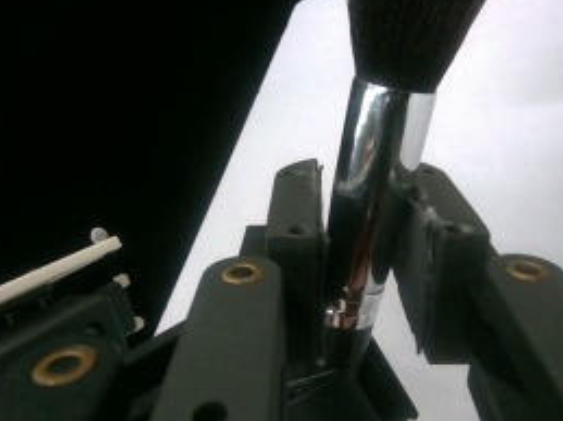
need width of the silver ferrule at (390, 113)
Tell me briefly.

Approximately 13 mm.

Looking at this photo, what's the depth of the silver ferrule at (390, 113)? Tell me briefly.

86 mm from the camera.

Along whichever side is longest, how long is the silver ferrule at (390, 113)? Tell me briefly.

Best guess, 46 mm.

